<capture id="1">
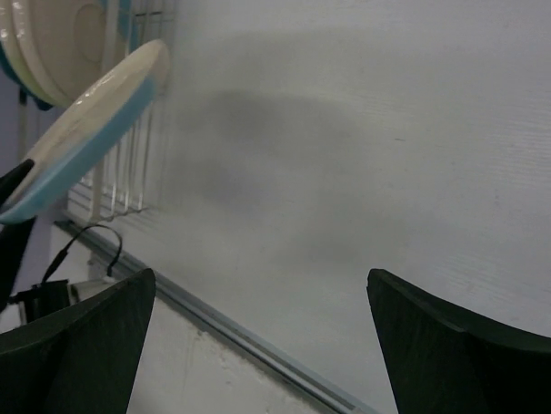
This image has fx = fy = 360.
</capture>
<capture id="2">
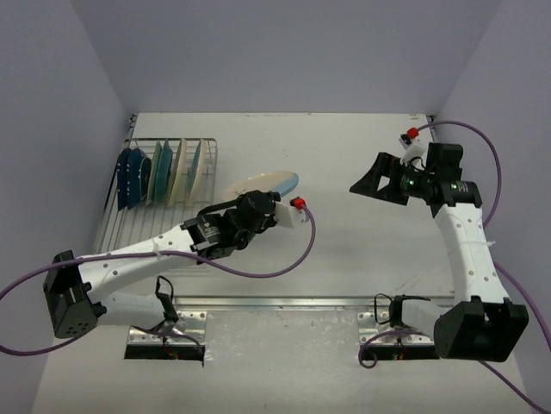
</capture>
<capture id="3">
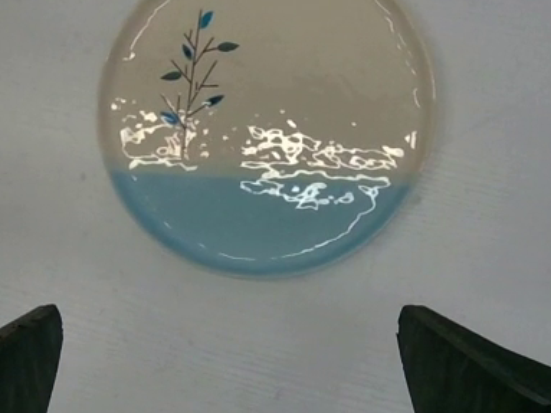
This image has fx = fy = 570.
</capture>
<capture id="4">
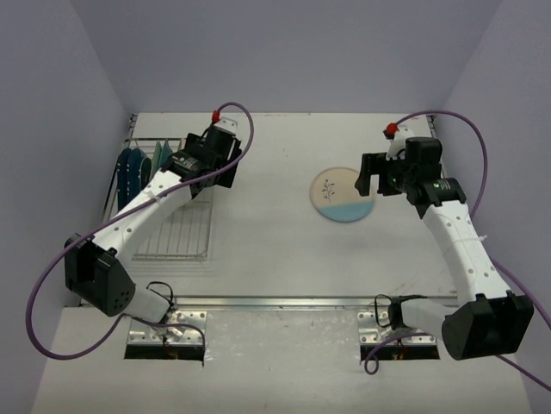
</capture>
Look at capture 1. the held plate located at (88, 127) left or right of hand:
left
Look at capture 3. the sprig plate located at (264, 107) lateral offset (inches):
right by 0.9
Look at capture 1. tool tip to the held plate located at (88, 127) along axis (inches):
5.8
